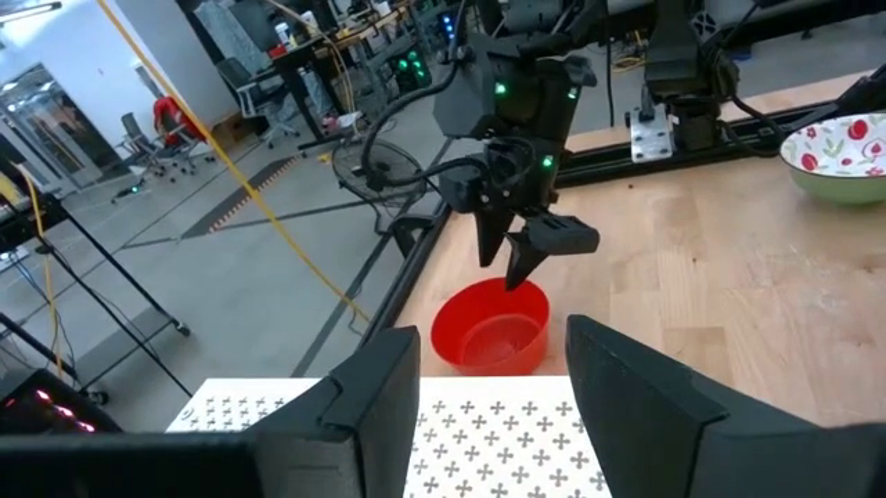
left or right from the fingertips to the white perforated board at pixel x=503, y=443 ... Right.
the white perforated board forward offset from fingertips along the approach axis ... 6.4 centimetres.
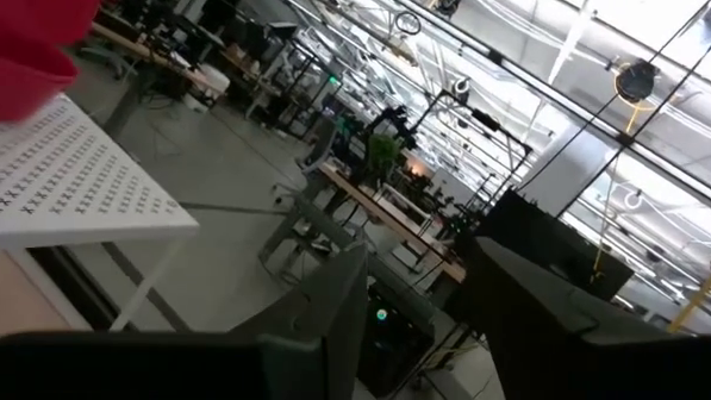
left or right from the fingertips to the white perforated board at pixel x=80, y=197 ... Left.
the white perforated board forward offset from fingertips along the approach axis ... 15.6 centimetres.
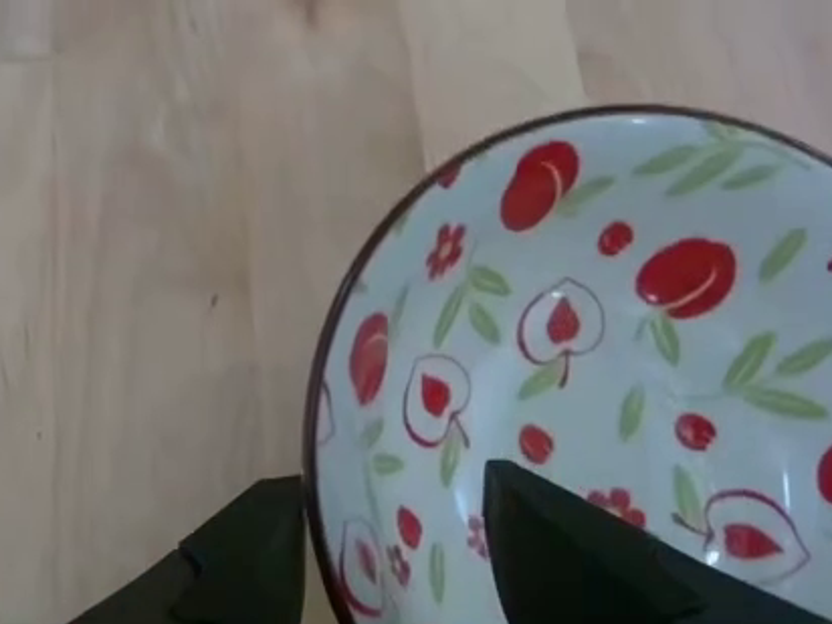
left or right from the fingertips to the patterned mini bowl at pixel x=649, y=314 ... Right.
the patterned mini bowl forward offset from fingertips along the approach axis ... 3.1 centimetres.
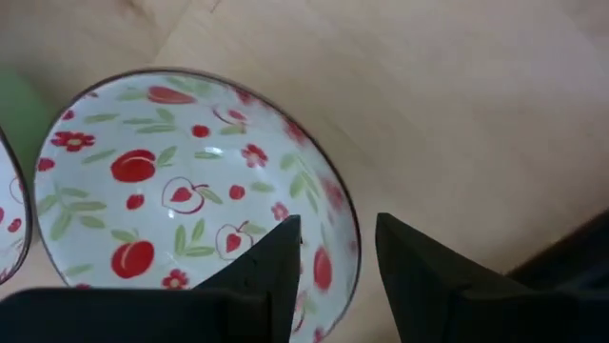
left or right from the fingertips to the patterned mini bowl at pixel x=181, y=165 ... Left.
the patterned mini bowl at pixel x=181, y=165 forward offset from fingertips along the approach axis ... 5.5 centimetres.
